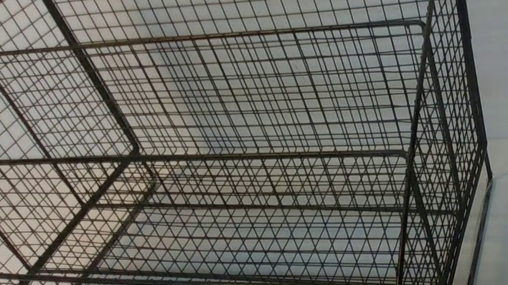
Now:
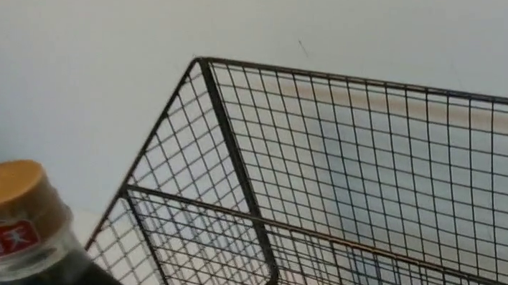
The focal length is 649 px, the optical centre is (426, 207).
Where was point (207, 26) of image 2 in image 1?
out of view
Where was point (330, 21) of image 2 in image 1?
out of view
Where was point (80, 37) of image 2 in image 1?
out of view
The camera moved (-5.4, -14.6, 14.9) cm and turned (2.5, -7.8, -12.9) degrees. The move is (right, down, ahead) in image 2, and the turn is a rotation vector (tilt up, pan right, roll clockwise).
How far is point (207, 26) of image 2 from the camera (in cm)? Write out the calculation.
Match in image 1: out of view, so can't triangulate
Depth by eye: about 46.8 cm
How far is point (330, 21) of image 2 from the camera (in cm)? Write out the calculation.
Match in image 1: out of view, so can't triangulate
Depth by eye: about 41.7 cm
